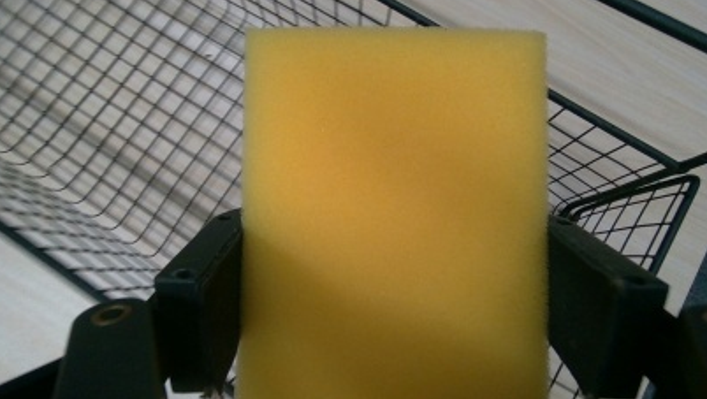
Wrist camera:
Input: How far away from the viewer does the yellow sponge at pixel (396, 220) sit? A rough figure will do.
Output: Approximately 8 centimetres
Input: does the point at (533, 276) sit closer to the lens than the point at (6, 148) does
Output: Yes
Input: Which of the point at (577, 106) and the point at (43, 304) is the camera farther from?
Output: The point at (43, 304)
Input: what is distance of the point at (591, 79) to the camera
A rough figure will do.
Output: Approximately 22 centimetres
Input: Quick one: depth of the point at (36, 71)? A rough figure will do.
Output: Approximately 23 centimetres
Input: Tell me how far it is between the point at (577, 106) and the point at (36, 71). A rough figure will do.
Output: Approximately 29 centimetres
